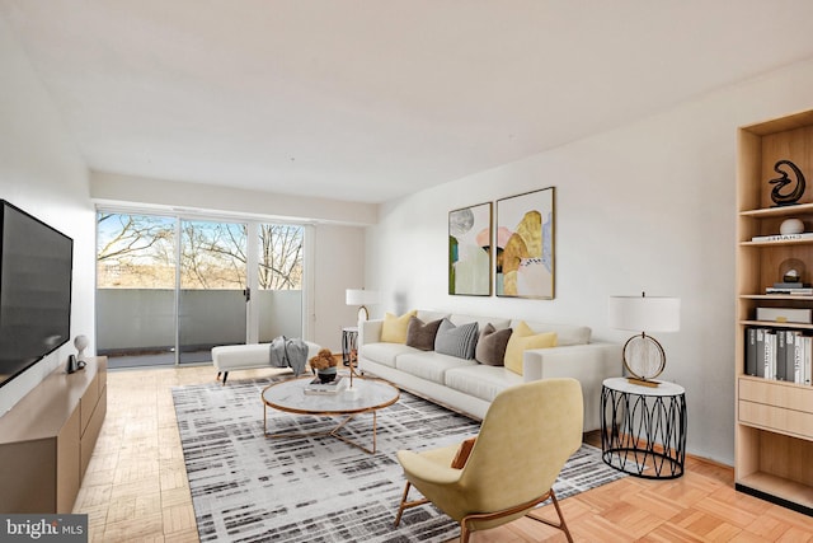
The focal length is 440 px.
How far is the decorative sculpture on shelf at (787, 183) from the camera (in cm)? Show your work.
Edge pixels: (786, 159), (786, 206)
Real span ≈ 27.7 cm
Span in the image = 206 - 159 = 47 px
Depth = focal length * real span / span in the image = 440 * 27.7 / 47 = 259.3 cm
